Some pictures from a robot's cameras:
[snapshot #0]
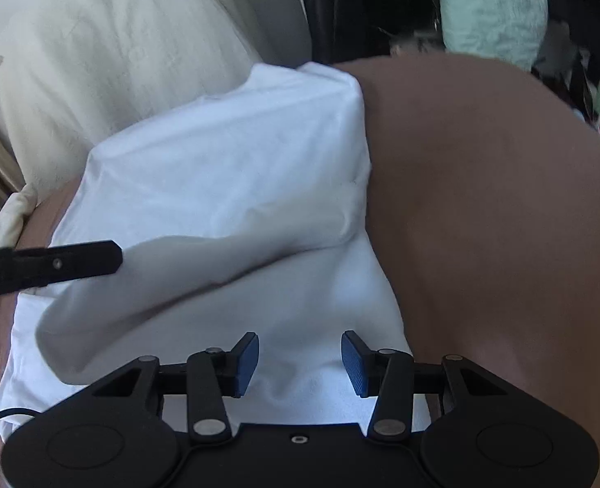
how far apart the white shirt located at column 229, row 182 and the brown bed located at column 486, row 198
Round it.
~9 inches
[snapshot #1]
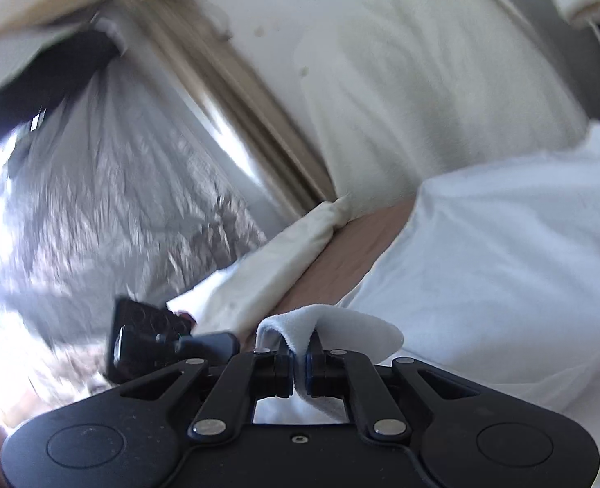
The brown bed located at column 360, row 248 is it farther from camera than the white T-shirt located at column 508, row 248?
yes
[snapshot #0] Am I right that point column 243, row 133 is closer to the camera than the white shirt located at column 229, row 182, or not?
no
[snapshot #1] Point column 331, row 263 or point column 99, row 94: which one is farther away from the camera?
point column 99, row 94
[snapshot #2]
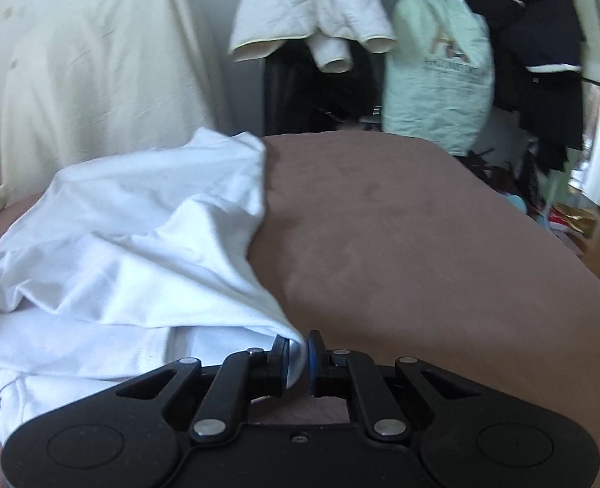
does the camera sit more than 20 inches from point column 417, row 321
no
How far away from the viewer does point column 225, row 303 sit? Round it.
~6 inches
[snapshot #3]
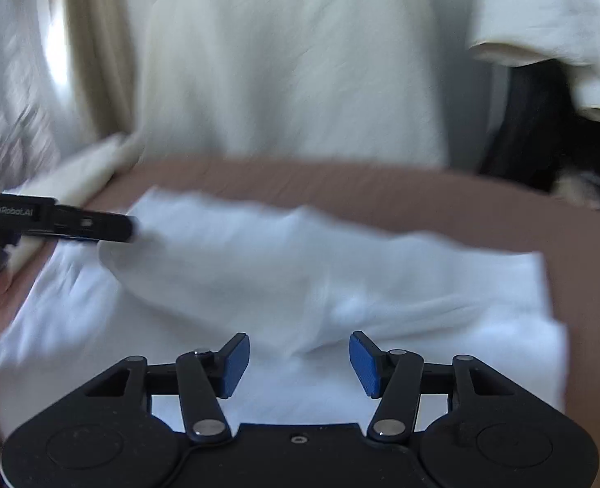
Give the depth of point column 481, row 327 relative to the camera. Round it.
~8 inches
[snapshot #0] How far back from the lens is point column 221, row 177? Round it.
~12 inches
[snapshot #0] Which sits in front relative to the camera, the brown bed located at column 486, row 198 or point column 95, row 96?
the brown bed located at column 486, row 198
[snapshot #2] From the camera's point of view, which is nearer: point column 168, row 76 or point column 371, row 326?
point column 371, row 326
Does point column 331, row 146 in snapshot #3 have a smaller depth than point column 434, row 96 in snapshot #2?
yes
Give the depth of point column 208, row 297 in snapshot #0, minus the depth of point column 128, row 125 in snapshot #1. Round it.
-44 inches
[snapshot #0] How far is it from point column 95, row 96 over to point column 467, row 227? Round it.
~33 inches
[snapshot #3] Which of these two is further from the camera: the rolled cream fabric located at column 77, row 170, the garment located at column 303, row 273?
the rolled cream fabric
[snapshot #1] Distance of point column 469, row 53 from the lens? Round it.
~21 inches
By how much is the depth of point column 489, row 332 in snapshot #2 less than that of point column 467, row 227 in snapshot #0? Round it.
1 inch
